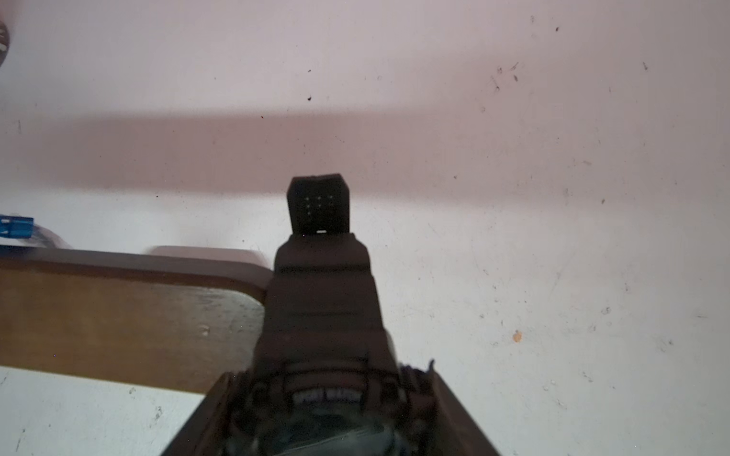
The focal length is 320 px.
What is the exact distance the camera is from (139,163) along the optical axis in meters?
0.293

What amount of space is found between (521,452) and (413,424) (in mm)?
220

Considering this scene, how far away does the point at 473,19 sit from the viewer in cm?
29.6

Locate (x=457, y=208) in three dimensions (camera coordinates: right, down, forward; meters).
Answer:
(0.074, -0.016, 0.274)

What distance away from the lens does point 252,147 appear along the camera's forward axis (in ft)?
0.951

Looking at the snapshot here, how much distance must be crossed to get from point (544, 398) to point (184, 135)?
14.42 inches

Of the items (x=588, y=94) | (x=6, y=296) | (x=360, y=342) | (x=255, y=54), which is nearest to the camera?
(x=360, y=342)

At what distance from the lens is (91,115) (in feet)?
0.996

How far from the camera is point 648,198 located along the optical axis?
268 mm

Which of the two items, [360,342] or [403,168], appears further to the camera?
[403,168]

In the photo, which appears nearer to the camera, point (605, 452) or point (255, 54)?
point (605, 452)

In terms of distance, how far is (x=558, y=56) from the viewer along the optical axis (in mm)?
287

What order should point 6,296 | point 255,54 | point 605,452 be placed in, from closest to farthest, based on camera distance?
point 6,296 < point 605,452 < point 255,54

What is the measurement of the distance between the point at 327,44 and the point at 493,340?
282 mm

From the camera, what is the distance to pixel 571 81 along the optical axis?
28.3cm

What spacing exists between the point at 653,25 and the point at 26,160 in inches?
23.85

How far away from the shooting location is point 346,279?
0.094 metres

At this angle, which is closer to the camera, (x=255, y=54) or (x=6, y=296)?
(x=6, y=296)

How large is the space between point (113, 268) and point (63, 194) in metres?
0.277

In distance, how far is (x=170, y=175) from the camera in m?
0.290

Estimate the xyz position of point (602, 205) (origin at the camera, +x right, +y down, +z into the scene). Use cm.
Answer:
(18.2, -1.7, 26.9)

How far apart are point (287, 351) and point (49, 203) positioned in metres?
0.373

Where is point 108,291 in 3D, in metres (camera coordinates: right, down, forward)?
(-0.098, 0.023, 0.115)
